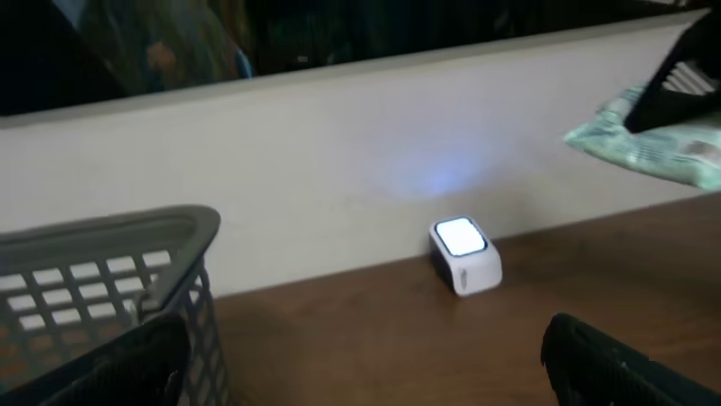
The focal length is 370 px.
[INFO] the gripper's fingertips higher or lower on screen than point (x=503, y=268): lower
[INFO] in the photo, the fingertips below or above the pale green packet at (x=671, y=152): below
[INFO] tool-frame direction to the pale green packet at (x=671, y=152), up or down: down
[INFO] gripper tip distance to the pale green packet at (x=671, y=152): 32.9 cm
